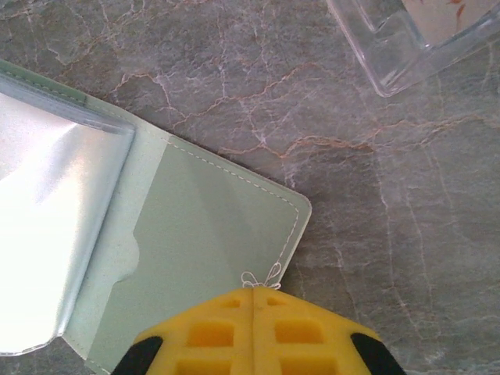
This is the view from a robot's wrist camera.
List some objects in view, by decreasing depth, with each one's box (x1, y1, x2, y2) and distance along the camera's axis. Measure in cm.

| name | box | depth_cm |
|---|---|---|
| green leather card holder | [16, 70, 311, 373] | 11.7 |
| clear plastic tray | [327, 0, 500, 97] | 10.0 |

